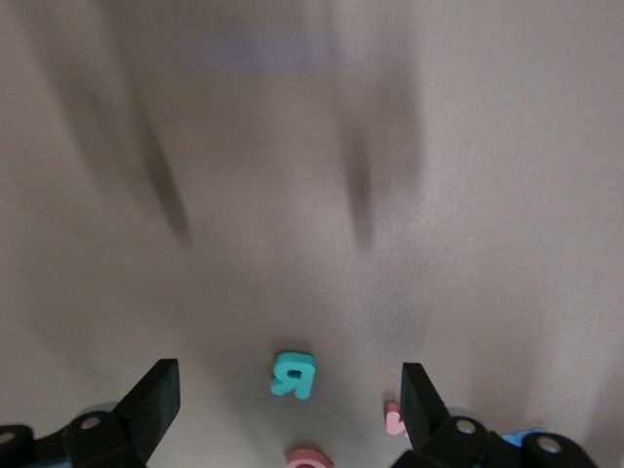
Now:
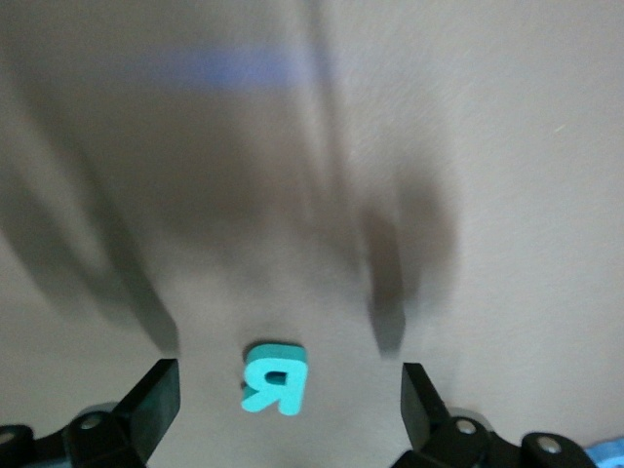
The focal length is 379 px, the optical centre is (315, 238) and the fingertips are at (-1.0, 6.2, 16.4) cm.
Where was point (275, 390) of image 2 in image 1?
[293, 382]
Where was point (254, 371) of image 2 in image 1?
[280, 369]
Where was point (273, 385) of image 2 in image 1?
[292, 378]
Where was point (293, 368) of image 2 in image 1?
[306, 368]
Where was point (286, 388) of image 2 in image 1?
[300, 381]
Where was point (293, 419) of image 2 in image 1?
[306, 401]
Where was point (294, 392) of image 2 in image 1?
[306, 384]
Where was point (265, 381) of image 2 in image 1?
[287, 376]
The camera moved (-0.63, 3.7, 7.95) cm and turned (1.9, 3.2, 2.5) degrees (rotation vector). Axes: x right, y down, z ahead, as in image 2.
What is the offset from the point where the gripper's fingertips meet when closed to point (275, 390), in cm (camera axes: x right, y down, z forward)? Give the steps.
Match in image 1: (293, 382)
Lens distortion: small
Corrected for the turn = (293, 382) rotated by (-1.9, -3.2, -2.5) degrees = (278, 399)
Disparity in y = 399 - 390 = 9 px, too small to triangulate
Estimated depth ~ 15.8 cm
Right of the camera = (x - centre x) * depth / focal length = (275 - 315) * 15.8 / 379 = -1.7 cm
Down from the camera = (y - centre y) * depth / focal length = (390 - 238) * 15.8 / 379 = 6.3 cm
Offset = (right, down, depth) - fingertips = (-1.7, 6.3, 15.8) - (-1.0, 6.2, 16.4) = (-0.7, 0.1, -0.6) cm
Would the fingertips close on that exact spot? yes
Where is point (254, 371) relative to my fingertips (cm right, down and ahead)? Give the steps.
Match in image 1: (280, 369)
Lens distortion: small
Corrected for the turn = (280, 369) rotated by (-1.9, -3.2, -2.5) degrees = (264, 386)
Disparity in y = 386 - 371 = 15 px
Pixels from centre = 386 - 238 = 148 px
Depth = (focal length * move down - pixels from centre * move ahead) / disparity = (379 * 3.7 - 148 * 7.95) / 15 = (1402.3 - 1176.6) / 15 = 225.7 / 15 = 15.0 cm
Right of the camera = (x - centre x) * depth / focal length = (254 - 315) * 15.0 / 379 = -2.4 cm
Down from the camera = (y - centre y) * depth / focal length = (371 - 238) * 15.0 / 379 = 5.3 cm
Offset = (right, down, depth) - fingertips = (-2.4, 5.3, 15.0) - (-1.0, 6.2, 16.4) = (-1.4, -0.9, -1.4) cm
Would the fingertips close on that exact spot? maybe
